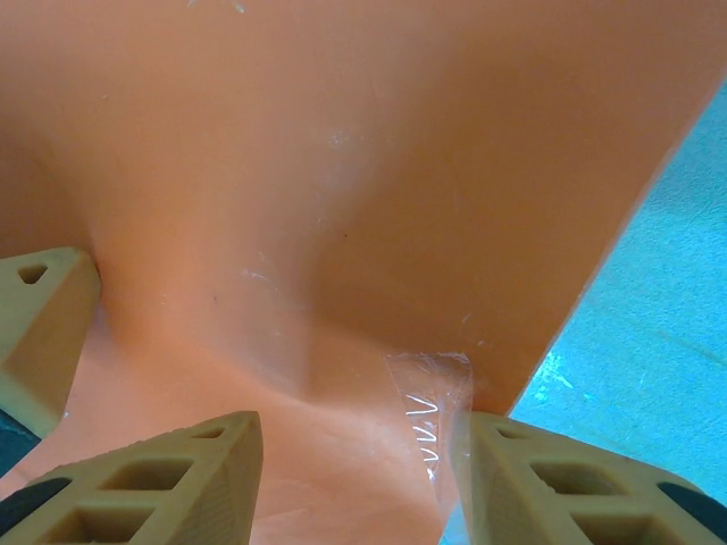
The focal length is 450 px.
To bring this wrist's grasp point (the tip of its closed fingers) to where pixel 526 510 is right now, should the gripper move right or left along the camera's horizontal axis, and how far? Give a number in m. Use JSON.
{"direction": "right", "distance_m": 0.022}

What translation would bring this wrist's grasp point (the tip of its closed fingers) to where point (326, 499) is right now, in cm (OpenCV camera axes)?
(-1.1, 3.3, 3.6)

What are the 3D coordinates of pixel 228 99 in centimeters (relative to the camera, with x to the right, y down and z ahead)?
(-2.4, -3.1, 8.1)

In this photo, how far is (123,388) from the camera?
12.9 cm

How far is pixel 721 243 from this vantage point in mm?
125

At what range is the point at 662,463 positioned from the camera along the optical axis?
15.5 cm

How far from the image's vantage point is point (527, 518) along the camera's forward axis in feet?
0.20

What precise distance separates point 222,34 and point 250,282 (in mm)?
52

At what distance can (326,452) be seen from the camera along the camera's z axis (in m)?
0.12

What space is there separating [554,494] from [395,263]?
0.155 feet

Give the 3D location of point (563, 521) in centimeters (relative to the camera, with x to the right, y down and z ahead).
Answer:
(2.5, 3.1, 5.5)

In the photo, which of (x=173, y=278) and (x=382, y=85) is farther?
(x=173, y=278)

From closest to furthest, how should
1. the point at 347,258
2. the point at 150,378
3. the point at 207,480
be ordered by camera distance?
the point at 207,480
the point at 347,258
the point at 150,378

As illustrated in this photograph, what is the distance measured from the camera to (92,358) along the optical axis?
12.5 cm

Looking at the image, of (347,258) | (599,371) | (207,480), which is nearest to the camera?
(207,480)

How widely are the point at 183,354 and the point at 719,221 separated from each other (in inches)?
6.03

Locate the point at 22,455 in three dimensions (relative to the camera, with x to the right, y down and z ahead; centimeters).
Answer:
(-7.3, 4.0, 9.6)

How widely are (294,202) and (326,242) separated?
0.01 m

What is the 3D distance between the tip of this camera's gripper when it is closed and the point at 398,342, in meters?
0.02

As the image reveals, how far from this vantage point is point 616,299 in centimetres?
13.9

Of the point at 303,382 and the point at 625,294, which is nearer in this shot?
the point at 303,382

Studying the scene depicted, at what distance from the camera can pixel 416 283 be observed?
0.09 metres

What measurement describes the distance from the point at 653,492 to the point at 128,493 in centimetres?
7.2

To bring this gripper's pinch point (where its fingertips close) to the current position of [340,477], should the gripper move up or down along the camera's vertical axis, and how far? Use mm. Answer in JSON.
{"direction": "down", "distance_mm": 24}

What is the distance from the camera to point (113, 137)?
0.09 metres

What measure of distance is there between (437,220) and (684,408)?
125 millimetres
